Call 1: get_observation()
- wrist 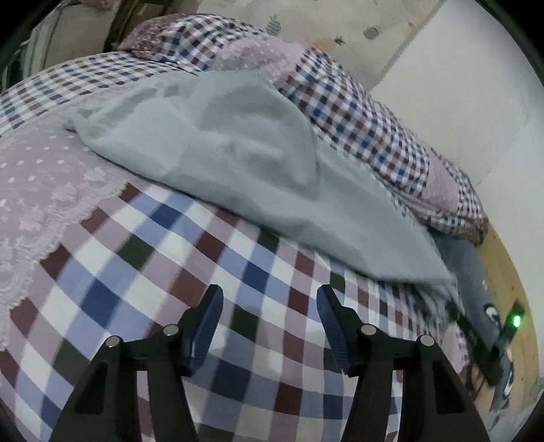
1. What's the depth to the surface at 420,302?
34.8 cm
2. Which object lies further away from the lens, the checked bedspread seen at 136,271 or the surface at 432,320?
The surface at 432,320
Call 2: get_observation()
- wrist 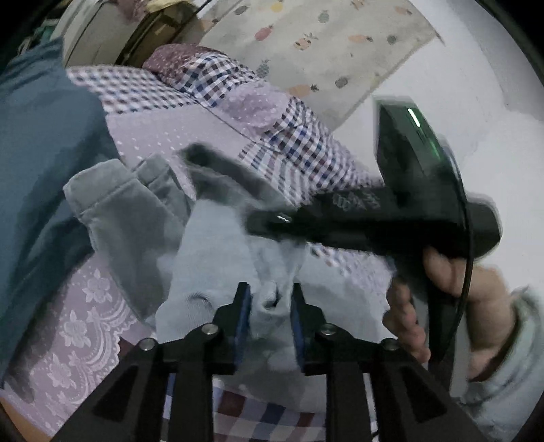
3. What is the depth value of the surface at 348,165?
95.1 cm
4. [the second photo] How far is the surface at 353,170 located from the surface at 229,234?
98.6 cm
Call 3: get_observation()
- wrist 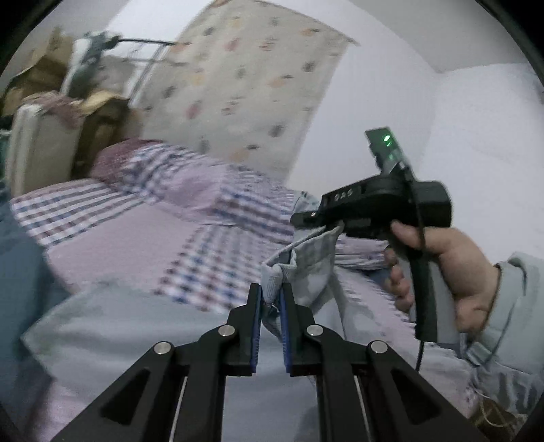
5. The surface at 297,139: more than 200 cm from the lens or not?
No
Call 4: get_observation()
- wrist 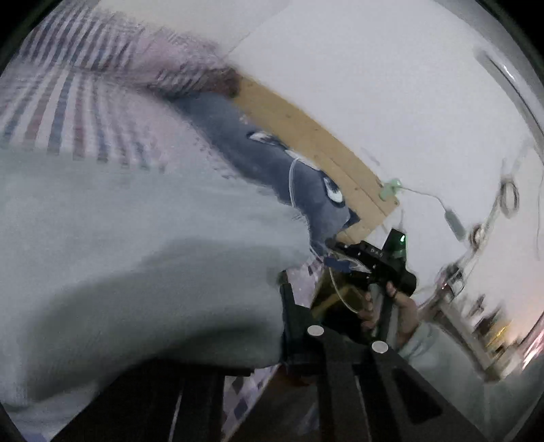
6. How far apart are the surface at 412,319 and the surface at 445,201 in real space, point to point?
72.2 cm
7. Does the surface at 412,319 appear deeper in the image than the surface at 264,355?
Yes
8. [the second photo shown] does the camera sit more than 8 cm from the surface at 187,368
No
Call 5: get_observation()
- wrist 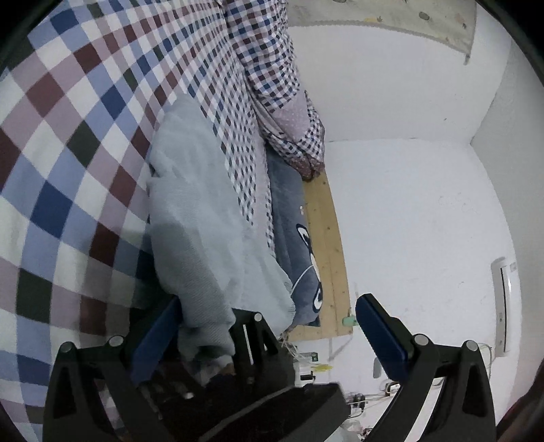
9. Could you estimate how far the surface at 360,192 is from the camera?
143.9 cm
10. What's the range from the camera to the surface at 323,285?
121.7 cm
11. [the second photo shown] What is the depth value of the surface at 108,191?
10.6 cm
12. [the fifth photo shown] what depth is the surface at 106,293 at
10.8 cm
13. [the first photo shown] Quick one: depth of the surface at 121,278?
11.6 cm
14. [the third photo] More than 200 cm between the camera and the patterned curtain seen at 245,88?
No
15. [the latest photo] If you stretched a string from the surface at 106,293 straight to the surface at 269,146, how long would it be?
125.2 cm
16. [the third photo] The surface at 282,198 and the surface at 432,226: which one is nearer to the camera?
The surface at 432,226
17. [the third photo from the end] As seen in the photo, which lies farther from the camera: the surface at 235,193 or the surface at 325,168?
The surface at 325,168
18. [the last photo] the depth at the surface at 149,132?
17.1 cm
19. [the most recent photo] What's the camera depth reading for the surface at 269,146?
121.1 cm
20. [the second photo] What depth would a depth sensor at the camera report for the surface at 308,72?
100.2 cm
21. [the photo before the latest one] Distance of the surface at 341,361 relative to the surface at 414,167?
90.1 cm
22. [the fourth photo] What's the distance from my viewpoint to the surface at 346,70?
66.1 cm
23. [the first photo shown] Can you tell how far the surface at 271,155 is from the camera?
22.5 cm
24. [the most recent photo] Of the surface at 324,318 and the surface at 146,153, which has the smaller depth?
The surface at 146,153
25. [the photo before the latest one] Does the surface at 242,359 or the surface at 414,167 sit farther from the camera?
The surface at 414,167
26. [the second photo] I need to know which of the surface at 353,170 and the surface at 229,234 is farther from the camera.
The surface at 353,170
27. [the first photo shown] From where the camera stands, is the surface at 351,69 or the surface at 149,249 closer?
The surface at 149,249
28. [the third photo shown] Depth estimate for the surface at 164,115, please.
111.6 cm
